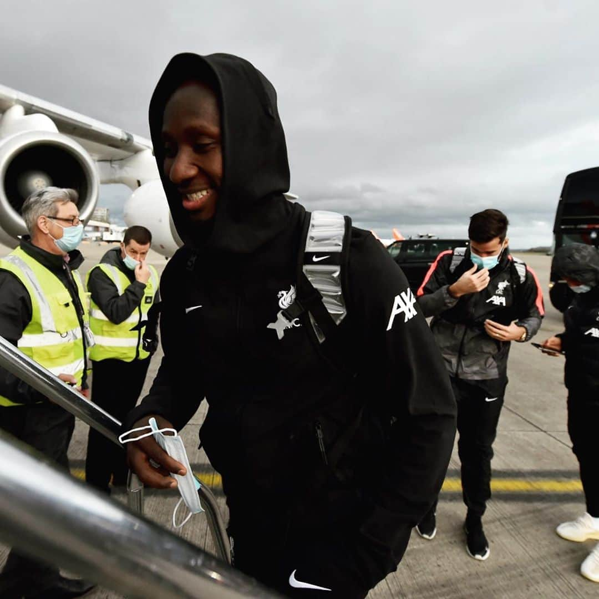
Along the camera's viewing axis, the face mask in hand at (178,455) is 91.2 cm out.
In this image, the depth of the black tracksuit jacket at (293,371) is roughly 91.4 cm.
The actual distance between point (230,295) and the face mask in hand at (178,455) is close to 28.0 cm.
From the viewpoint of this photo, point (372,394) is 93.4 cm away.
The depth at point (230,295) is 95.0 cm.
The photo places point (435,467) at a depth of 86.9 cm.
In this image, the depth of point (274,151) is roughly 94.1 cm.
